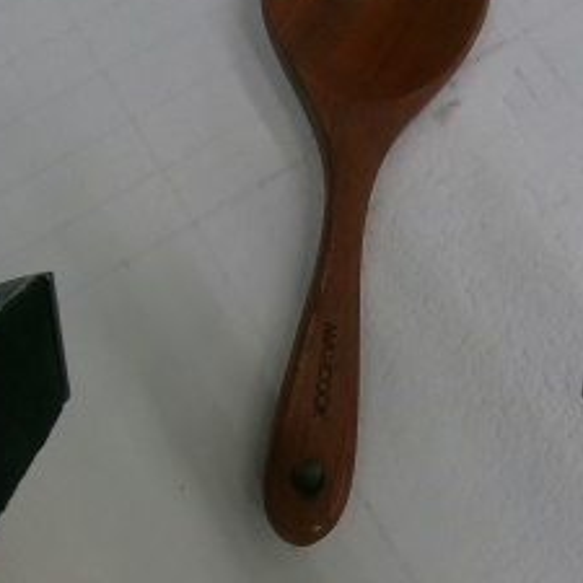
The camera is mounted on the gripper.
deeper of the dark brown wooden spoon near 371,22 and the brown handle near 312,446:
The dark brown wooden spoon.
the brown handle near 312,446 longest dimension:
9.4 centimeters.
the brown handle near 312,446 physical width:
1.8 centimeters.
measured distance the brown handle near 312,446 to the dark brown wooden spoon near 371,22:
12.6 centimeters.
